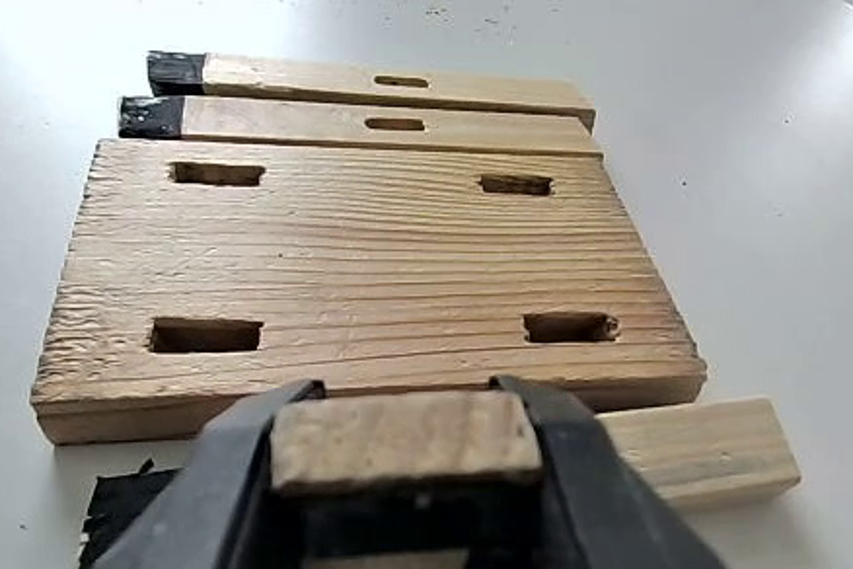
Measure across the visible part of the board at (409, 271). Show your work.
Real size: about 23.0 cm
Edge pixels: (56, 294), (647, 256)
Size in pixels = sqrt((647 - 56)^2 + (294 - 256)^2) = 592 px
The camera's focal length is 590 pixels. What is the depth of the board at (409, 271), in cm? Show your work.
Depth = focal length * real size / size in pixels = 590 * 23.0 / 592 = 22.9 cm
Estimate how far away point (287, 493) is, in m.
0.07
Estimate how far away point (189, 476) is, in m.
0.07
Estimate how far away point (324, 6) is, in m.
0.40
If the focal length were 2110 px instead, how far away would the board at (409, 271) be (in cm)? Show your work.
Depth = focal length * real size / size in pixels = 2110 * 23.0 / 592 = 82.0 cm
